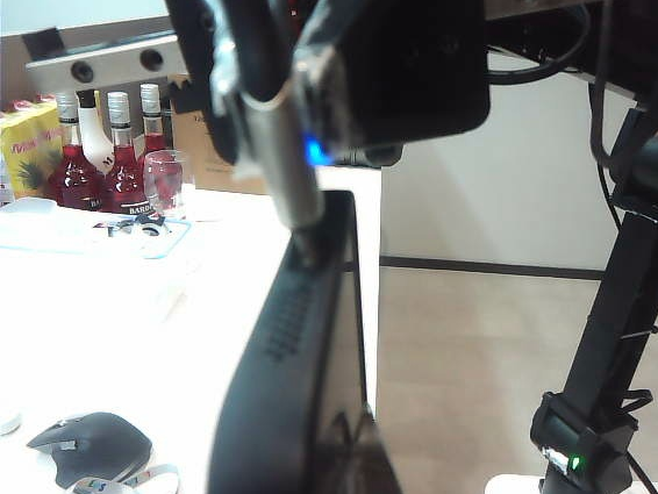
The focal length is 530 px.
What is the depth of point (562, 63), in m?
0.268
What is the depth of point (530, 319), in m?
2.221
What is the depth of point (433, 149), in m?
2.323
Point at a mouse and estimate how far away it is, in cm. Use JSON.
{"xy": [97, 444], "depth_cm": 52.6}
